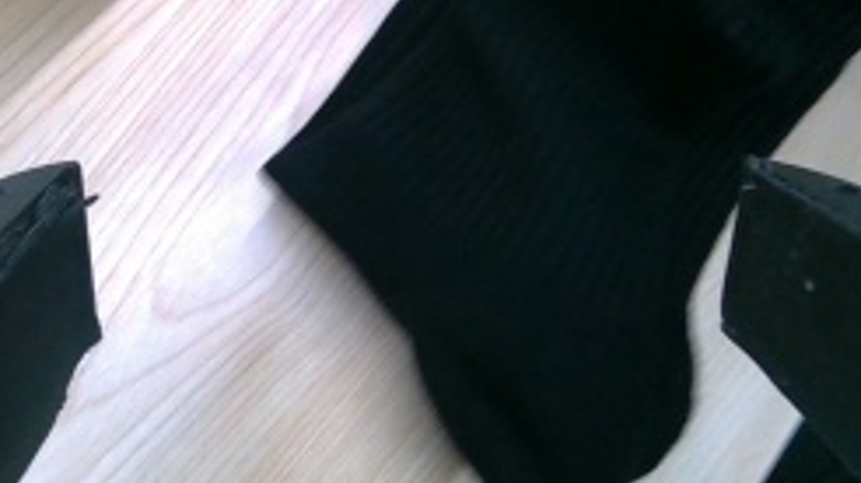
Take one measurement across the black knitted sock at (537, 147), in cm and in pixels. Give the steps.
Actual size: about 9.3 cm
Edge pixels: (370, 49), (708, 248)
Size in the image = sqrt((708 - 370)^2 + (248 - 49)^2) = 392 px
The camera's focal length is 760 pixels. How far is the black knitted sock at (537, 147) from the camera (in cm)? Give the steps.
Distance = focal length * actual size / size in the image = 760 * 9.3 / 392 = 18.0 cm
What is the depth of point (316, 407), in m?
0.170
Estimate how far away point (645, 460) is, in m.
0.146
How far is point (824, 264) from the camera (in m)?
0.077
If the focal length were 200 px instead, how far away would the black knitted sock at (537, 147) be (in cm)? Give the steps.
Distance = focal length * actual size / size in the image = 200 * 9.3 / 392 = 4.7 cm
